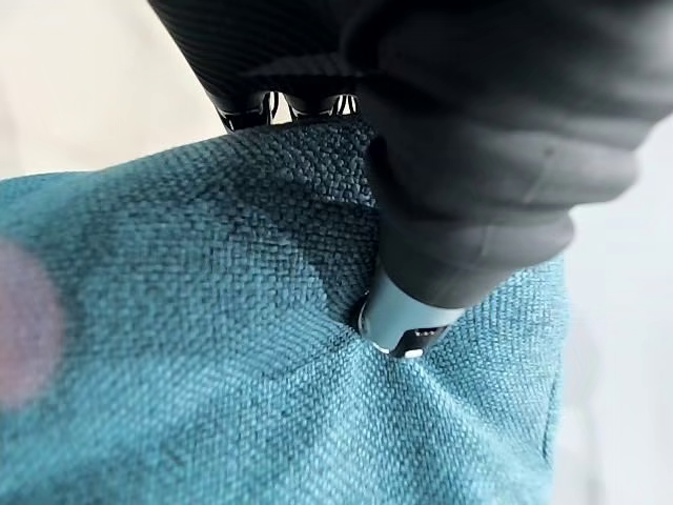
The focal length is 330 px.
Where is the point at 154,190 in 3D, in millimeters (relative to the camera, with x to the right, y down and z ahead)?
(-53, -22, 92)

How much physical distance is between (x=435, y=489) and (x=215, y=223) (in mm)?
101

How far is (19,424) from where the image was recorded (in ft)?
0.27

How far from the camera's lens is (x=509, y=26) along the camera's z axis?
4.2 centimetres

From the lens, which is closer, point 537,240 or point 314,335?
point 537,240

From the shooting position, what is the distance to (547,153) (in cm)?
5.1

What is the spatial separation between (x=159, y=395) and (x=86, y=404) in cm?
1.7

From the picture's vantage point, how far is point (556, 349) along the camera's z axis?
112 mm

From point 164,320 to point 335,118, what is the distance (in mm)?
71

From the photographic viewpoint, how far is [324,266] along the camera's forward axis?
0.09 m

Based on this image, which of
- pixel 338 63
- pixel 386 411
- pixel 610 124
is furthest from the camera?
pixel 386 411

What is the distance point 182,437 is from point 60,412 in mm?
31

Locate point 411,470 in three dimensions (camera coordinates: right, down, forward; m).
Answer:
(0.020, 0.060, 0.100)

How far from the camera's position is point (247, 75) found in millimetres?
85

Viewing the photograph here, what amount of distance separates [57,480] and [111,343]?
0.128ft

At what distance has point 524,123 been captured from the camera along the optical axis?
0.157ft

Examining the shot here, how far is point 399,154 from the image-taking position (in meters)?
0.06

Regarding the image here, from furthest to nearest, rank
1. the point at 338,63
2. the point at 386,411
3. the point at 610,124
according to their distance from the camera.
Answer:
the point at 386,411 → the point at 338,63 → the point at 610,124

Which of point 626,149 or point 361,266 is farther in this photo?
point 361,266

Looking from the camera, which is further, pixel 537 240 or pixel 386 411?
pixel 386 411

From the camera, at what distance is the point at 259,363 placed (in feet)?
0.32

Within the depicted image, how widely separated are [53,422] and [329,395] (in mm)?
72

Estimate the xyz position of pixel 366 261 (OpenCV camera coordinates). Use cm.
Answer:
(0.6, -0.3, 9.2)
